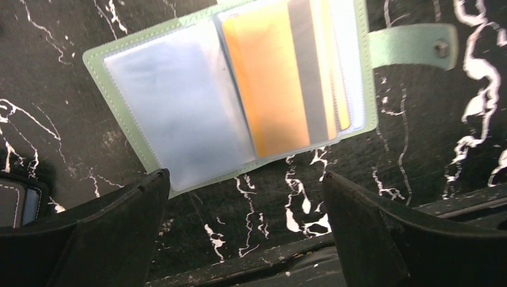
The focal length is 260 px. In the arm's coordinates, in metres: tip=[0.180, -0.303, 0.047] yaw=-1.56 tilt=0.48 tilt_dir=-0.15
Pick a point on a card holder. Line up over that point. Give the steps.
Card holder: at (229, 95)
Going straight down, the gripper lands at: (242, 157)
Offset right in the image ~ -0.007 m
Offset up in the image ~ 0.042 m
Image right, in the arm's axes = (cos(yaw), sin(yaw)) = (cos(-1.56), sin(-1.56)) = (0.011, -1.000)
Image up, in the arm's axes = (-sin(yaw), cos(yaw)) = (1.000, 0.011)
Move = offset right * image right + offset up * image up = -0.007 * (0.011, -1.000) + 0.042 * (1.000, 0.011) = (0.042, 0.007) m
Goal = tip + move = (0.180, -0.303) + (0.042, 0.007) = (0.222, -0.296) m
Distance to move = sqrt(0.042**2 + 0.007**2) = 0.043 m
Lined up before the move (within 0.02 m)? 0.043 >= 0.02, so no
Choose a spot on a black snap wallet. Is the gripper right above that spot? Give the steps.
Black snap wallet: at (23, 192)
Going straight down, the gripper lands at: (242, 157)
Offset right in the image ~ -0.139 m
Offset up in the image ~ -0.016 m
Image right, in the arm's axes = (cos(yaw), sin(yaw)) = (cos(-1.56), sin(-1.56)) = (0.011, -1.000)
Image up, in the arm's axes = (-sin(yaw), cos(yaw)) = (1.000, 0.011)
Move = offset right * image right + offset up * image up = -0.139 * (0.011, -1.000) + (-0.016) * (1.000, 0.011) = (-0.018, 0.139) m
Goal = tip + move = (0.180, -0.303) + (-0.018, 0.139) = (0.162, -0.164) m
Distance to move = sqrt((-0.018)**2 + 0.139**2) = 0.140 m
Lined up (within 0.02 m)? 0.140 >= 0.02, so no
